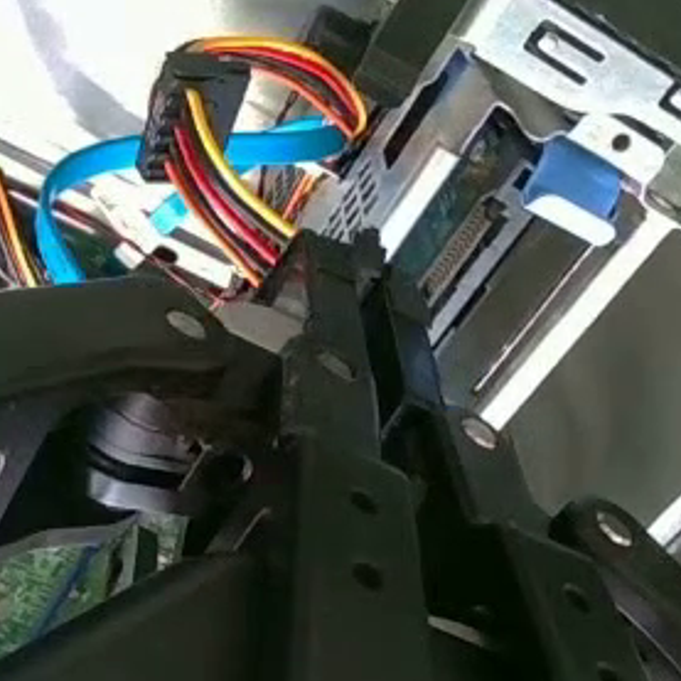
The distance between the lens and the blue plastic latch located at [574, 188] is 167 millimeters.
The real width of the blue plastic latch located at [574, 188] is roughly 15 millimeters.
